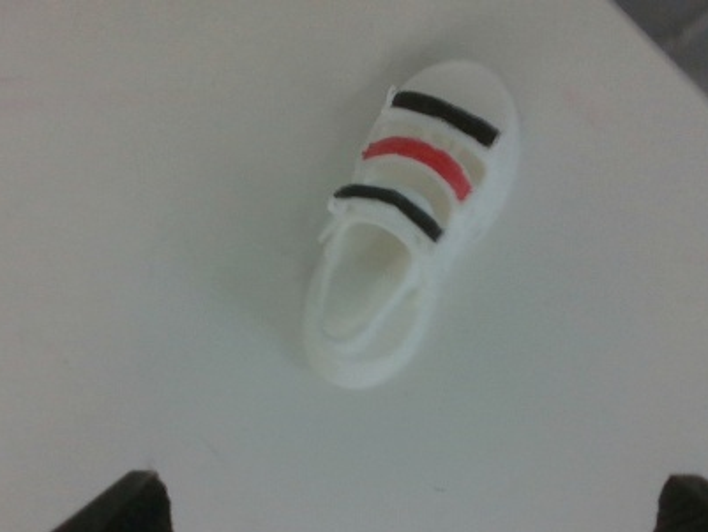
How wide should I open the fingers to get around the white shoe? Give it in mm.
Approx. 49 millimeters
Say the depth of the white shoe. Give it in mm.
Approx. 261 millimeters
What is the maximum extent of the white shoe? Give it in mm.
Approx. 129 millimeters
